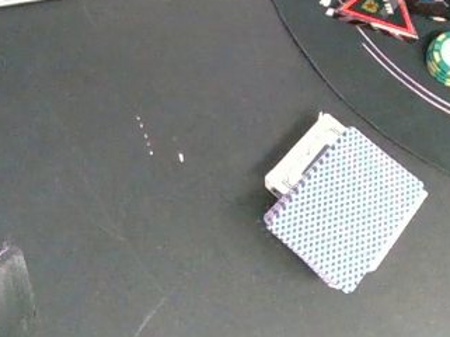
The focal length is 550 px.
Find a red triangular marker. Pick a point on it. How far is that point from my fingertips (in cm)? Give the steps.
Where the fingertips would meet: pixel (281, 286), depth: about 9.6 cm
Red triangular marker: pixel (377, 6), depth: about 43.5 cm
Forward = object depth - fingertip depth = 43.5 - 9.6 = 33.9 cm
Right of the fingertips: about 7.9 cm
Down from the fingertips: about -10.4 cm
Distance = sqrt(forward^2 + right^2 + down^2) = sqrt(33.9^2 + 7.9^2 + (-10.4)^2) = 36.3 cm
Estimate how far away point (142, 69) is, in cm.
40.0
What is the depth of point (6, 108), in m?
0.376
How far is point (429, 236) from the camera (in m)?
0.381
